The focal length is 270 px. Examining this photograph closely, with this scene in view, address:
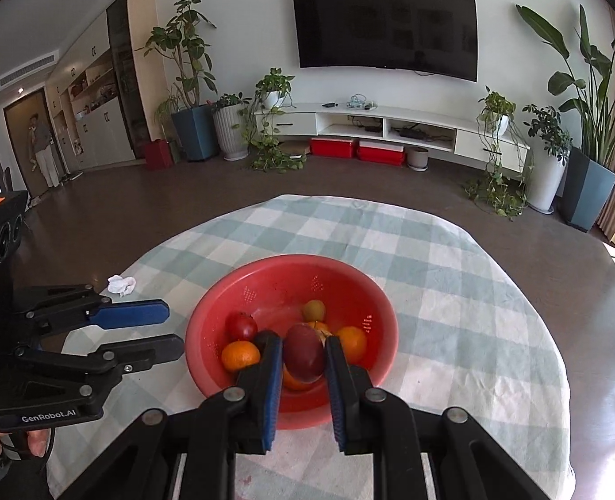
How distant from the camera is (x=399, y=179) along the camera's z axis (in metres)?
1.728

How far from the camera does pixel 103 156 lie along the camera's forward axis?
3.039 m

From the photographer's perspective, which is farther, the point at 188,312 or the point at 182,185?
the point at 182,185

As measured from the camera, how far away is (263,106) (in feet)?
6.457

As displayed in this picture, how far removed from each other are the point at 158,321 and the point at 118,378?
6.6 centimetres

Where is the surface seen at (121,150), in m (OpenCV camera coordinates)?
(-2.459, -1.398, 2.836)

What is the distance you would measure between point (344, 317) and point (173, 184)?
7.338 ft

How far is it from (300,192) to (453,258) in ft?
4.448

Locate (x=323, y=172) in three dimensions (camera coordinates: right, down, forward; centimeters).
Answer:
(11.2, -54.9, 187.4)

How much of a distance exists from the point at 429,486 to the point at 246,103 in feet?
8.098

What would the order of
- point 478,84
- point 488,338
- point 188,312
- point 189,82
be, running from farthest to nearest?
point 189,82 > point 478,84 > point 188,312 > point 488,338

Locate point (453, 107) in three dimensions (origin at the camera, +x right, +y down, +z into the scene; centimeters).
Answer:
(108.3, -109.0, 162.0)

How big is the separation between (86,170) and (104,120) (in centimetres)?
151.8

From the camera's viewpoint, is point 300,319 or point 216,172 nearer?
point 300,319

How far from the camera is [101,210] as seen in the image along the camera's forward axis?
6.424 feet

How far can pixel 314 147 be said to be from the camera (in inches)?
82.29

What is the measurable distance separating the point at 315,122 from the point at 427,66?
0.953 metres

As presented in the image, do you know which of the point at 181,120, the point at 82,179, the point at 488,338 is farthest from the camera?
the point at 82,179

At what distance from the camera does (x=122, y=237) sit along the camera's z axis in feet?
5.000

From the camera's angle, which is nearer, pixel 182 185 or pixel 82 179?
pixel 182 185

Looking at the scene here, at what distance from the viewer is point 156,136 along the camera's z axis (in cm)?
252.3

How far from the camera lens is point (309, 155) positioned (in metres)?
2.167

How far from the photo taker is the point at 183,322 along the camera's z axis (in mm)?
309
